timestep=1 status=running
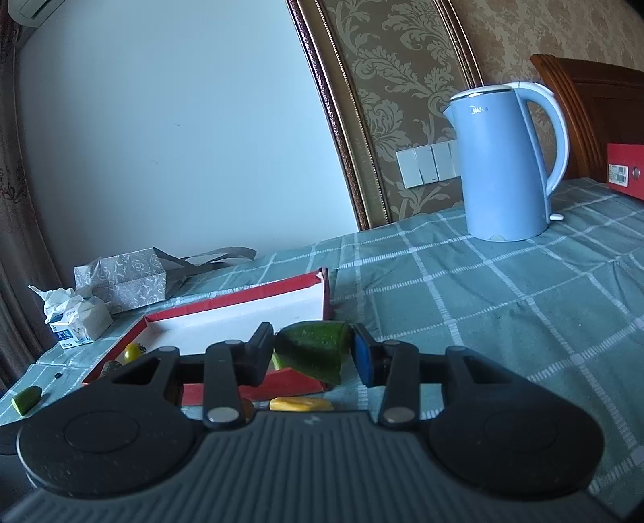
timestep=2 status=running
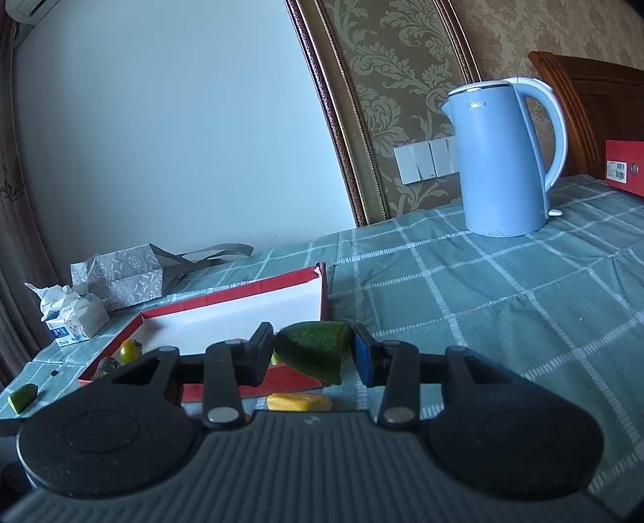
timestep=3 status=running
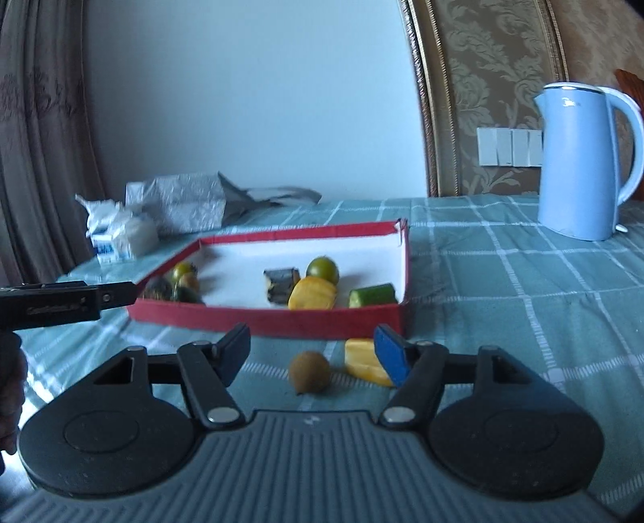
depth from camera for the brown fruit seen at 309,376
It's 184 millimeters away.
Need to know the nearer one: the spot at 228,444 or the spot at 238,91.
I'd say the spot at 228,444.
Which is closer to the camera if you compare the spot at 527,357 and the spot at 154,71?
the spot at 527,357
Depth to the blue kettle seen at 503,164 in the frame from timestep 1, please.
It's about 355 millimeters away.
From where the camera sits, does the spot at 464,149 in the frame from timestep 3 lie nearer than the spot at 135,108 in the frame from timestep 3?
yes
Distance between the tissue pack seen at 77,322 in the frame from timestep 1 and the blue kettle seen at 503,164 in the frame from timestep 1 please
My estimate is 809 millimeters.
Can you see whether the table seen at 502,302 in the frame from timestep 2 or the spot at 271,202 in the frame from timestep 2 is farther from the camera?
I'd go with the spot at 271,202 in the frame from timestep 2.
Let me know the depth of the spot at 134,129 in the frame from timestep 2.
760 millimeters or so.
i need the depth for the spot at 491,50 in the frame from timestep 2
Somewhere near 567 millimeters.
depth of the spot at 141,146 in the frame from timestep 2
Roughly 777 millimeters.
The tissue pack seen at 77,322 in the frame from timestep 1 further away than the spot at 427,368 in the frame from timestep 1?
yes
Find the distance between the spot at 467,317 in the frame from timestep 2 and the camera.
I'd estimate 255 millimeters.
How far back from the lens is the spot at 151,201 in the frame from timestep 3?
Roughly 613 millimeters from the viewpoint.
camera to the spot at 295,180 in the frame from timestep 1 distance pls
762 millimeters from the camera.
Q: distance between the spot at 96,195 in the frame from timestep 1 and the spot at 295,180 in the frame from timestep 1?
My estimate is 724 millimeters.
